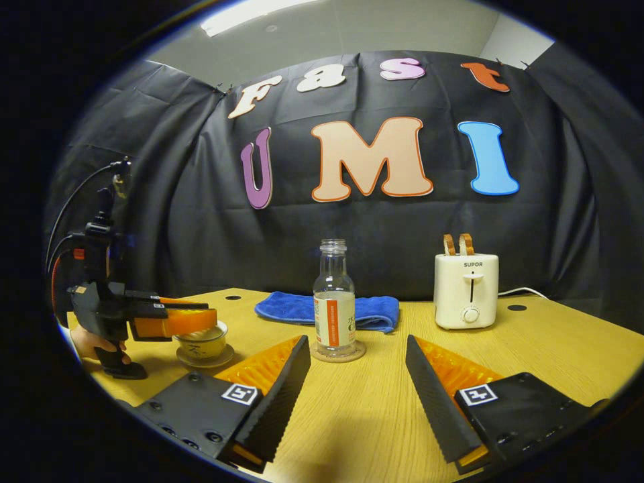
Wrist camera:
> Tell me the distance from the viewpoint to the teacup located at (202, 344). [meters]
0.219 meters from the camera.
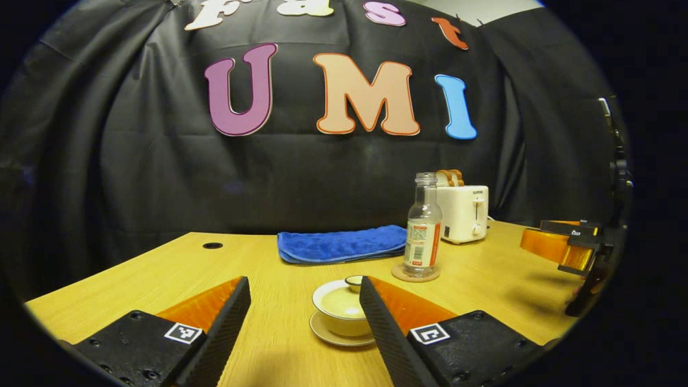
> Tell me the distance from the viewpoint to the cream teacup located at (339, 306). [meters]
0.171 meters from the camera.
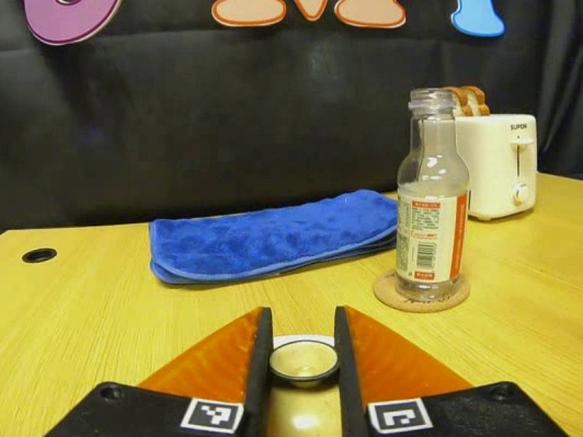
> Tell me the distance from the viewpoint to the folded blue cloth located at (273, 238). [meters]
0.379 meters from the camera.
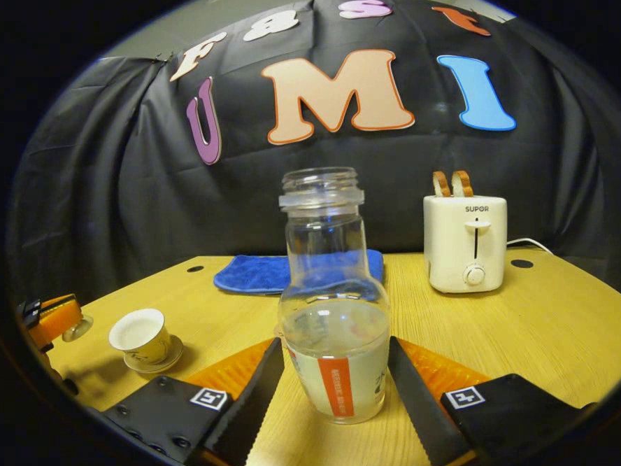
> Tell me the distance from the viewpoint to the spot at (431, 200). [meters]
0.287 meters from the camera.
